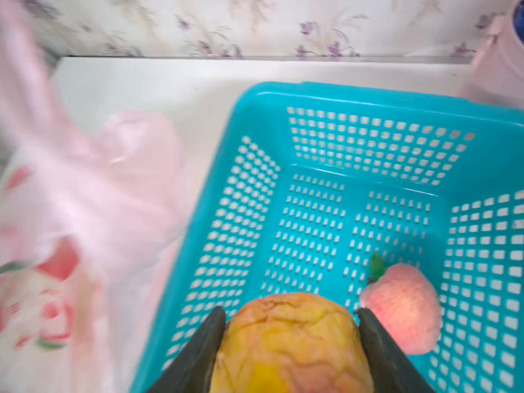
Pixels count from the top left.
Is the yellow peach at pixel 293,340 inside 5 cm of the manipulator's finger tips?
Yes

